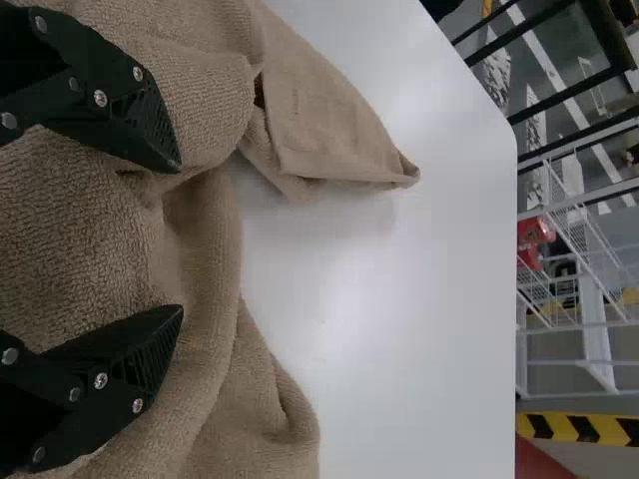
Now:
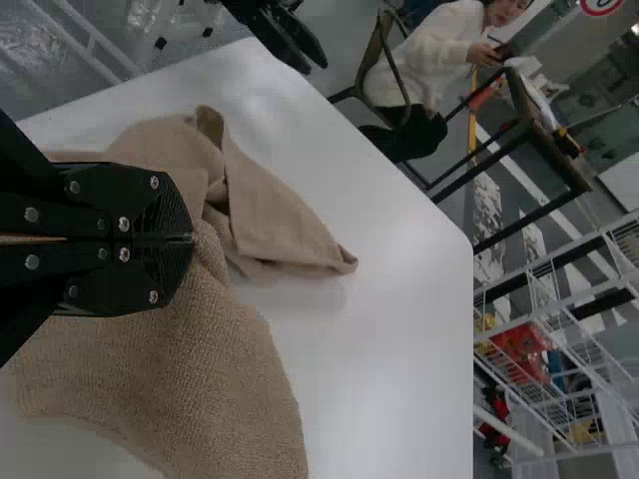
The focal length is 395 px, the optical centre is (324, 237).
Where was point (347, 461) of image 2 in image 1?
[406, 413]
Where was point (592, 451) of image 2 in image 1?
[565, 328]
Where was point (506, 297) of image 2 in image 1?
hidden
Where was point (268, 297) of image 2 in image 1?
[312, 224]
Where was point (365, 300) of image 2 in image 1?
[417, 217]
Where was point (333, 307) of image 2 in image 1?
[385, 229]
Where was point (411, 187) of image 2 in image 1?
[458, 62]
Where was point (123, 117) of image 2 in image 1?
out of view
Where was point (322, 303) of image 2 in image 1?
[373, 225]
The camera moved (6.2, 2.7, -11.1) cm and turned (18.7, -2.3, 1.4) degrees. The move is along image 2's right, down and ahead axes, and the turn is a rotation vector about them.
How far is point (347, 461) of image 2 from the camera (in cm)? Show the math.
In image 1: (406, 413)
Lens distortion: small
With the camera's turn undone = (406, 413) rotated by (-18.7, 2.3, -1.4) degrees = (452, 602)
Parallax in y = 602 - 461 = 141 px
Pixels from centre = 602 - 237 = 365 px
Depth = (focal length · move down - pixels from centre · move ahead) / parallax = (395 · 2.7 - 365 · (-11.1)) / 141 = (1066.5 - (-4051.5)) / 141 = 5118 / 141 = 36.3 cm
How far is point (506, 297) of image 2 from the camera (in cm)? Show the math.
In image 1: hidden, so can't triangulate
Depth by eye ≈ 275.9 cm
